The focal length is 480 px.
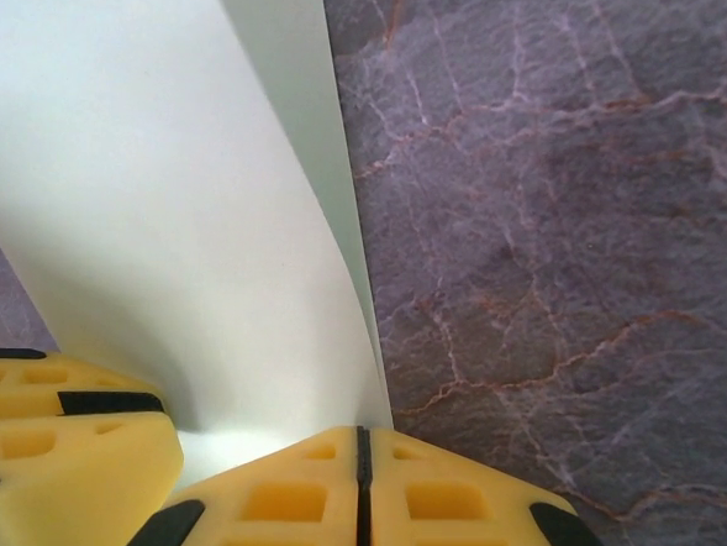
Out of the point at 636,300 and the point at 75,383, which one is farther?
the point at 75,383

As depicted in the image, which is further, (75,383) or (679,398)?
(75,383)

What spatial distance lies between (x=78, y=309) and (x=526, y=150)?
117 millimetres

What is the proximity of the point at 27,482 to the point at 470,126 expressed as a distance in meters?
0.09

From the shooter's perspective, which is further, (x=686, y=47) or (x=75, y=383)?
(x=75, y=383)

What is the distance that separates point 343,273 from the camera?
0.278ft

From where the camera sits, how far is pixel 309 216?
84 millimetres

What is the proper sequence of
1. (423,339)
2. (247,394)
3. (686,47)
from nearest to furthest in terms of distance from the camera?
(686,47) → (423,339) → (247,394)

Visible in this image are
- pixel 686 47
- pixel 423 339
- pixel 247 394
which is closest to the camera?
pixel 686 47

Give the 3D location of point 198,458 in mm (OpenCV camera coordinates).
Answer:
(-41, 46, 119)

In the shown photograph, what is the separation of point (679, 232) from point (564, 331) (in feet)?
0.07

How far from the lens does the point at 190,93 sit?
0.09 m

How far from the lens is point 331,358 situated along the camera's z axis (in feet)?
0.30

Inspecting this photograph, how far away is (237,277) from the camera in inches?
3.73

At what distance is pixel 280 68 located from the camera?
0.260 ft

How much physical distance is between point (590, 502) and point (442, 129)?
62 millimetres

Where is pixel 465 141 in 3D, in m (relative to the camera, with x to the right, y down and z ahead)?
(0.015, -0.019, 0.070)

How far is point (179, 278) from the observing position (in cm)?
10.3

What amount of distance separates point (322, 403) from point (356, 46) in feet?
0.21

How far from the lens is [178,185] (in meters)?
0.10

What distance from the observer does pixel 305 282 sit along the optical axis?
0.09m

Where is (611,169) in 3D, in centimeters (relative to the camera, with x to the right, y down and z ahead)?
(3.2, -1.3, 6.2)

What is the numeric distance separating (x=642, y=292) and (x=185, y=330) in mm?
88
